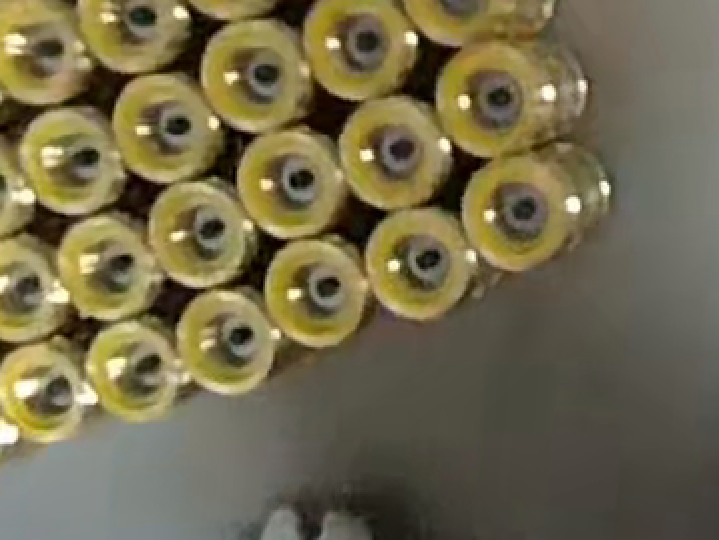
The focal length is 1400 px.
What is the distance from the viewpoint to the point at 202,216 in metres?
0.428

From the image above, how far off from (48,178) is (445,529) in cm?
16.4

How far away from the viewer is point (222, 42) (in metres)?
0.407

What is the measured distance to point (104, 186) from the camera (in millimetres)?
430

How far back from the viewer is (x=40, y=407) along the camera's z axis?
0.450 m

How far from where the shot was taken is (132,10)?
0.421 meters

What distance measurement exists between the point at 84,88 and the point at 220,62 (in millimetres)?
45

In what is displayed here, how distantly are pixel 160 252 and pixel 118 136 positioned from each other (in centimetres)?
3.6

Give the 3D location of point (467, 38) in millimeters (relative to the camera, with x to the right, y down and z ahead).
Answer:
(30, -64, 389)

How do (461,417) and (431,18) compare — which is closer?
(431,18)

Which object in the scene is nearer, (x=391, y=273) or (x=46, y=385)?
(x=391, y=273)

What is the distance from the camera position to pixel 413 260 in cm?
40.7

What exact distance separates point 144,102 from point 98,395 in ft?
0.299

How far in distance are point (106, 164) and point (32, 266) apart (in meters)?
0.042

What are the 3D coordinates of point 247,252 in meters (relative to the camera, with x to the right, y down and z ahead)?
(-0.032, -0.005, 0.417)

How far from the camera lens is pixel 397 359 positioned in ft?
1.464

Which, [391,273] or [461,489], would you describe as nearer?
[391,273]

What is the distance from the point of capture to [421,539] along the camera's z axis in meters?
0.452

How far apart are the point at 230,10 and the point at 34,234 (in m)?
0.094

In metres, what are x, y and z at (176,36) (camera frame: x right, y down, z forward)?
(-0.053, -0.068, 0.416)

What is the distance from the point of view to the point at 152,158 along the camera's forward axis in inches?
16.73
